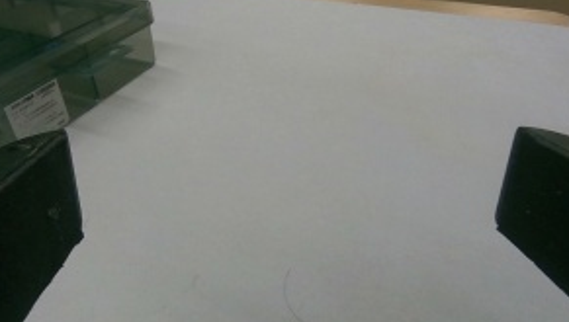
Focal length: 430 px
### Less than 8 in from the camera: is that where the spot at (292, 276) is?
Yes.

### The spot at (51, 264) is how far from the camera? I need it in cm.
7.6 cm.

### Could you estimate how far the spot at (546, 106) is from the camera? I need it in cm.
26.4 cm.

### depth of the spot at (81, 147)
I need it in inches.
9.2 in.

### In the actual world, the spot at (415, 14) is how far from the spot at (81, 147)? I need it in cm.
30.7 cm.

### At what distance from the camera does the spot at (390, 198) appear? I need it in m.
0.202 m.

